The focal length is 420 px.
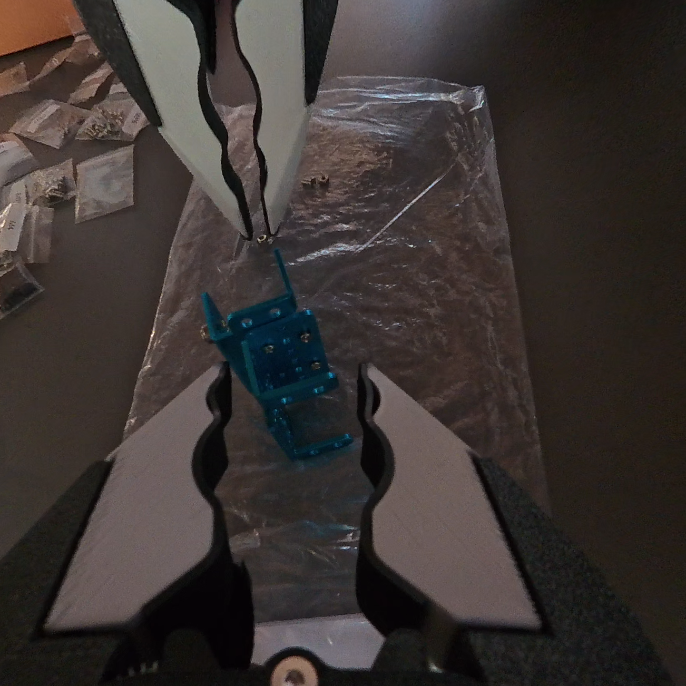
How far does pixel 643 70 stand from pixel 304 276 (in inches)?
8.68

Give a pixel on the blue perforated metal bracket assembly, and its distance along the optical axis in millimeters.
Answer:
(276, 367), 158 millimeters

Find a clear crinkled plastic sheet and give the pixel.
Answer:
[424,241]

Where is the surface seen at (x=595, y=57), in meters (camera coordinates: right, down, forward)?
(0.140, -0.157, 0.289)

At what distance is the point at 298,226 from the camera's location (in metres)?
0.242

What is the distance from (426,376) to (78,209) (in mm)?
238

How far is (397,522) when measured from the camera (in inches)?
2.95

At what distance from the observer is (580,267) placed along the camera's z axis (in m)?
0.211

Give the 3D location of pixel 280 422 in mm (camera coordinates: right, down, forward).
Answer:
(-23, 29, 144)

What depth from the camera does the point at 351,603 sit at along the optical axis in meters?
0.139

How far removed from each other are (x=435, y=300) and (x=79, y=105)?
0.313m

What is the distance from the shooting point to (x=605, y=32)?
0.301 m

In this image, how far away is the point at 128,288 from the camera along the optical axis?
0.229m

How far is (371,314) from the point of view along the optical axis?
0.206 meters

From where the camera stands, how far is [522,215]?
0.231 metres
